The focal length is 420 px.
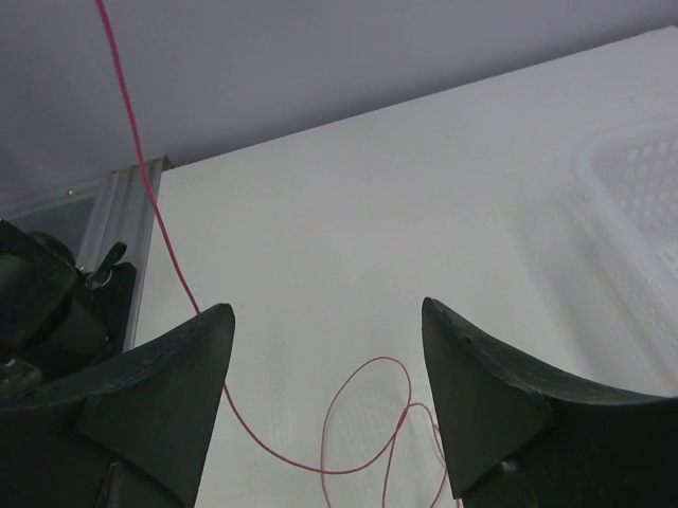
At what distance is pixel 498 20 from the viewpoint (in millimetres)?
512

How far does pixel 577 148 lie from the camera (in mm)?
290

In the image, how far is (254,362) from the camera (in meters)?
0.351

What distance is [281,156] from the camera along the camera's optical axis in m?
0.527

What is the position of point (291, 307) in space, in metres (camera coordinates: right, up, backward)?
(-0.044, -0.046, -0.379)

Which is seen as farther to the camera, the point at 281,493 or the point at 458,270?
the point at 458,270

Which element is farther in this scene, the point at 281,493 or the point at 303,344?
the point at 303,344

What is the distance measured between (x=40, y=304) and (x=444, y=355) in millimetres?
308

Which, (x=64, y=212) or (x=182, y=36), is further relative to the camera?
(x=64, y=212)

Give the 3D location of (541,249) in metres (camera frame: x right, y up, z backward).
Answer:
(0.175, 0.007, -0.363)

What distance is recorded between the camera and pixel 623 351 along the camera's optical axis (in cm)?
29.5

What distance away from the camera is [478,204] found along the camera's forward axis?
41.0 centimetres

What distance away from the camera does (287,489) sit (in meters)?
0.284

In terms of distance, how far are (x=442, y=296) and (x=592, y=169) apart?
0.477 feet

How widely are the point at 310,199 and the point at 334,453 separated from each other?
0.266 meters

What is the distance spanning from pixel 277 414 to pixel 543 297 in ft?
0.753

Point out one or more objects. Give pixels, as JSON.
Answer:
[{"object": "strand", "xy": [159, 223]}]

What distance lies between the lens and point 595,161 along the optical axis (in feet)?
0.959
